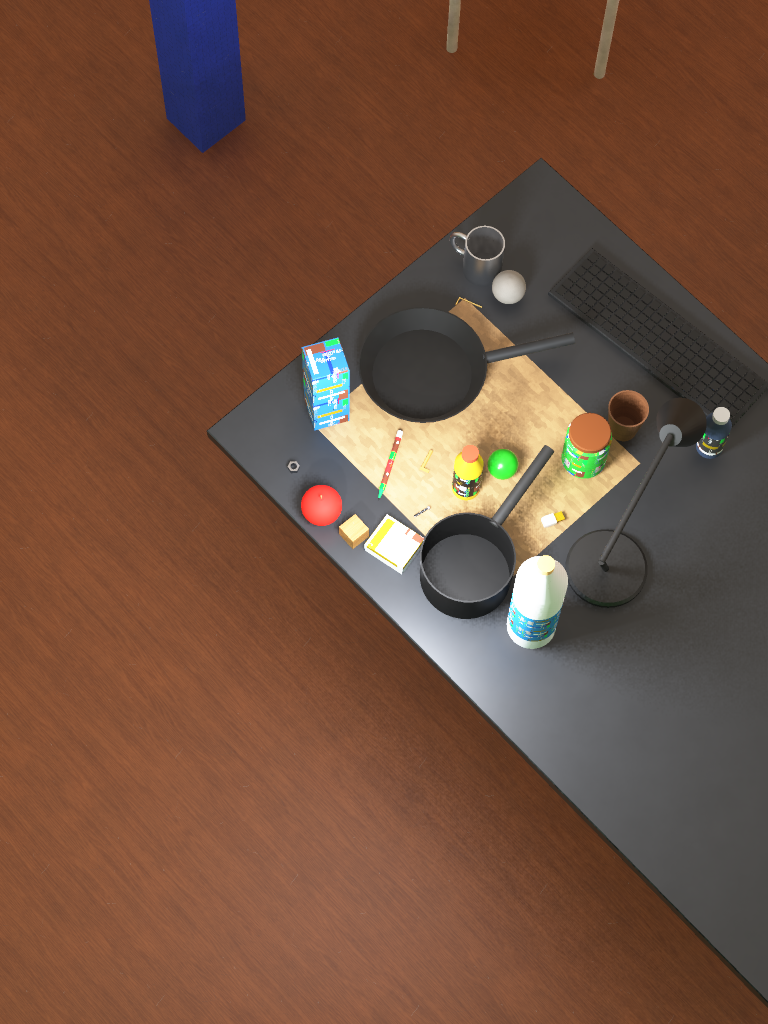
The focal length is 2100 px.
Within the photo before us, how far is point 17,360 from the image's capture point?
16.369ft

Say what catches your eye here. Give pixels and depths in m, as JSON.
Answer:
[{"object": "mug", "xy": [481, 254], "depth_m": 4.035}, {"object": "cube", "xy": [354, 531], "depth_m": 3.779}]

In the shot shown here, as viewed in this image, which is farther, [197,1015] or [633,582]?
[197,1015]

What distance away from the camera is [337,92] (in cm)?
528.4

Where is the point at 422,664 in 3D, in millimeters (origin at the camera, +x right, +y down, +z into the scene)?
(86, 343, 4717)

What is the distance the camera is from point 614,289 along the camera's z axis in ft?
13.11

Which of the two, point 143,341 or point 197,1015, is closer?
point 197,1015

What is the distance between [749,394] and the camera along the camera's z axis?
3918mm

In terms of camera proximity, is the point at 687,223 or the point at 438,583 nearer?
the point at 438,583

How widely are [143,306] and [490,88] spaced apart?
3.452 ft

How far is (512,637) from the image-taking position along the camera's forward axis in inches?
147.06

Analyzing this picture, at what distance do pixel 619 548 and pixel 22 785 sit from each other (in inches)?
61.16

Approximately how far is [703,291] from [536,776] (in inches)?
50.59

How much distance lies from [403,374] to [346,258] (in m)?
1.23

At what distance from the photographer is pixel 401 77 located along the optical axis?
208.80 inches

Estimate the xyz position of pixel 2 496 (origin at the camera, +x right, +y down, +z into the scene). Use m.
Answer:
(-0.882, -0.036, 4.857)

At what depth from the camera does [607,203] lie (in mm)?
5173

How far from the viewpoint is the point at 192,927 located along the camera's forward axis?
14.721 ft
